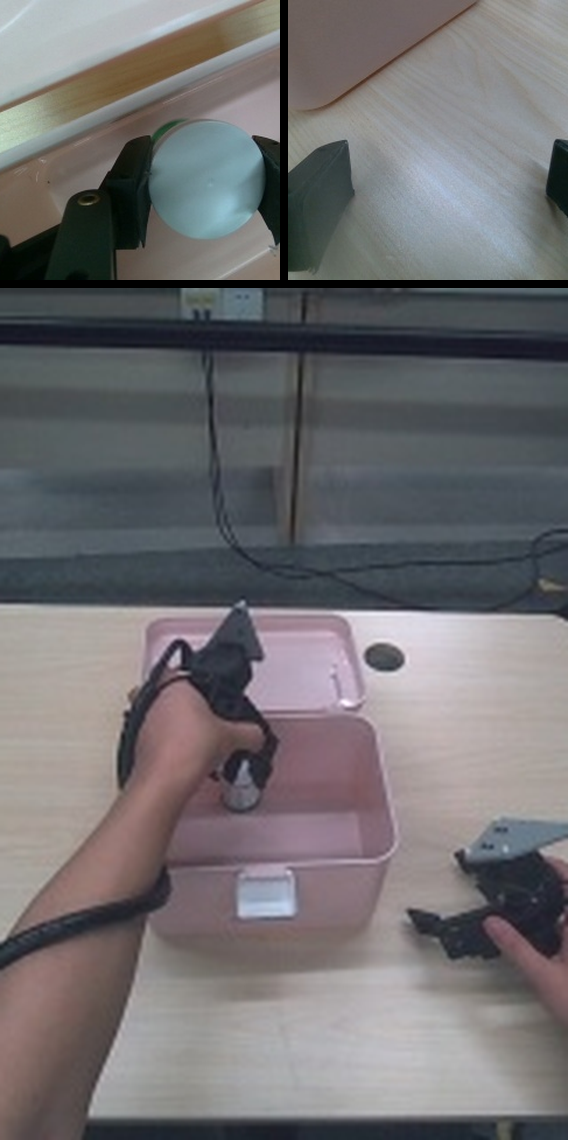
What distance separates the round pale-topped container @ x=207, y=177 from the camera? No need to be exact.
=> roughly 83 millimeters
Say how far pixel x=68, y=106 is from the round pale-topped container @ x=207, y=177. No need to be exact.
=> roughly 124 millimeters
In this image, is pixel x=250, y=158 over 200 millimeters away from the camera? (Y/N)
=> N
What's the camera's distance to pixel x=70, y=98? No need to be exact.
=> roughly 178 millimeters
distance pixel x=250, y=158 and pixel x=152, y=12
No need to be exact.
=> roughly 56 millimeters
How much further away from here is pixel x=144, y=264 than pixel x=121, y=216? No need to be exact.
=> roughly 111 millimeters
